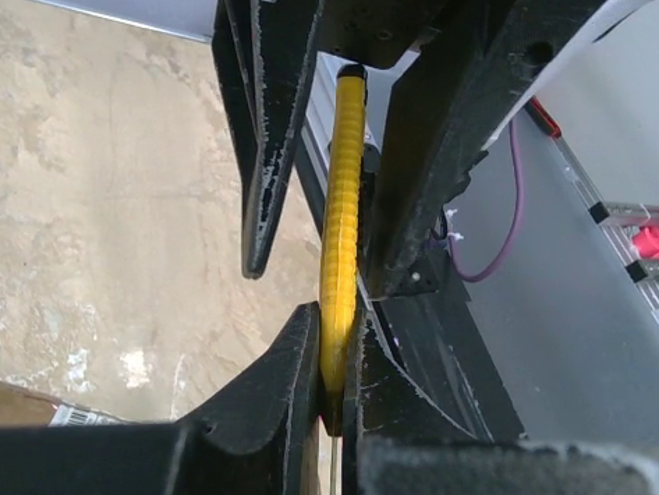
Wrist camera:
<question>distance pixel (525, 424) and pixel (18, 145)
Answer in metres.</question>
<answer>0.508 metres</answer>
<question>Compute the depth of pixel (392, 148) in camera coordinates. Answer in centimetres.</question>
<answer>16.4 centimetres</answer>
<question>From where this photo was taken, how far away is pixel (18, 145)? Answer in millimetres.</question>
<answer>430 millimetres</answer>
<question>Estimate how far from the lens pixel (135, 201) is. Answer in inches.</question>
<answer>17.9 inches</answer>
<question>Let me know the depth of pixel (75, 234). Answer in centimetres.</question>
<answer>41.2 centimetres</answer>
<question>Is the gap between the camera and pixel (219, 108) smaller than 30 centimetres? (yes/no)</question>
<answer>No</answer>
